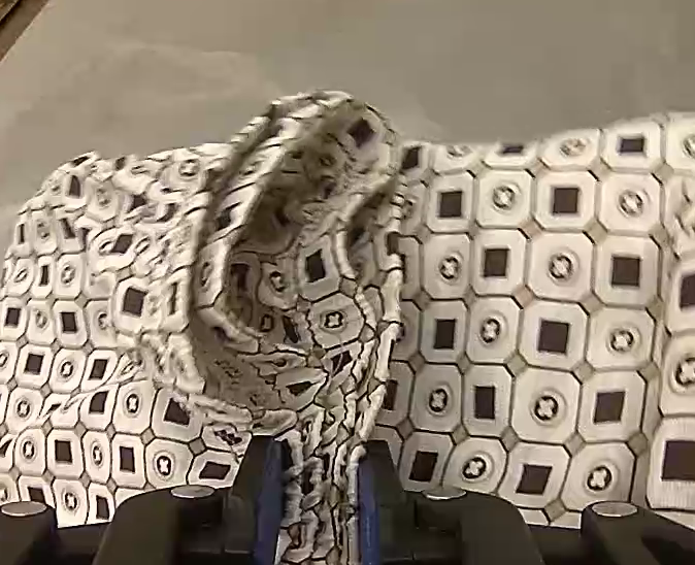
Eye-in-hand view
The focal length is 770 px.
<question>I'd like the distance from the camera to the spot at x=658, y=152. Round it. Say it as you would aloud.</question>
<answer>seventeen centimetres</answer>
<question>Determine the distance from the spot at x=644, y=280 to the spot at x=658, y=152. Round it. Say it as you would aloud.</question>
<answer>three centimetres</answer>
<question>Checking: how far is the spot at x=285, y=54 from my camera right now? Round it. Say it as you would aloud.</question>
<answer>thirty-three centimetres</answer>
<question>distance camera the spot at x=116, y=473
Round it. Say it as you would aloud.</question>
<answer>seventeen centimetres</answer>
